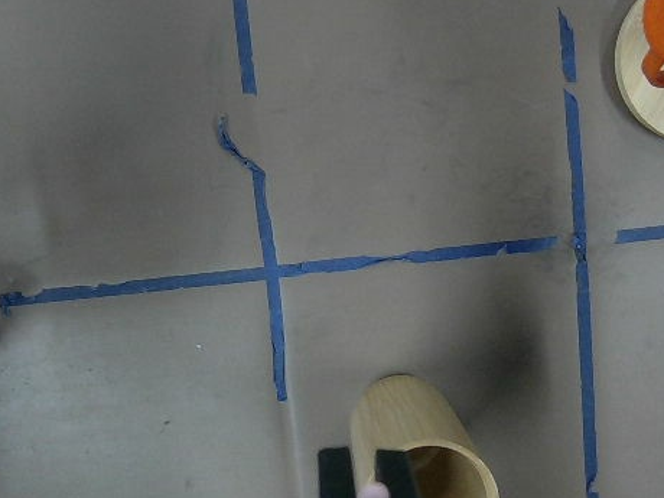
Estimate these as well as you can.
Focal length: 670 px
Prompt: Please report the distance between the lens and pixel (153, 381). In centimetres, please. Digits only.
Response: 51.3

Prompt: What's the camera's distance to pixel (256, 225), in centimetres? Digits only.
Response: 50.1

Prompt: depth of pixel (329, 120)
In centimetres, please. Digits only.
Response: 49.3

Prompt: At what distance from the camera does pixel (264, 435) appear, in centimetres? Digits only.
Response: 52.1

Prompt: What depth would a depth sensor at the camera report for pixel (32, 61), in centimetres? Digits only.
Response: 48.0

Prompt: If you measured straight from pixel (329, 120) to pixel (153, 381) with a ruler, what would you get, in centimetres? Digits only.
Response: 24.1

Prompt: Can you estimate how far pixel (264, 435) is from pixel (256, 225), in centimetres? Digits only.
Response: 16.4

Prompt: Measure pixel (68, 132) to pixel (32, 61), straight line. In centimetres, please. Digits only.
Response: 5.6

